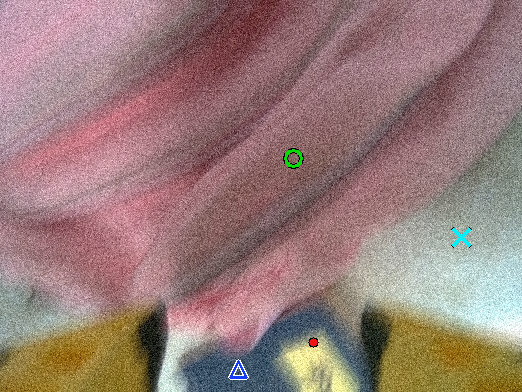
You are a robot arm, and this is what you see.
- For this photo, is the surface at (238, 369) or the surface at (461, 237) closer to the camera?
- The surface at (461, 237).
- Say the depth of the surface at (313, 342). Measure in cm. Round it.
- 15 cm.
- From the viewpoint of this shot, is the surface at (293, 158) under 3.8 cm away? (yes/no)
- No.
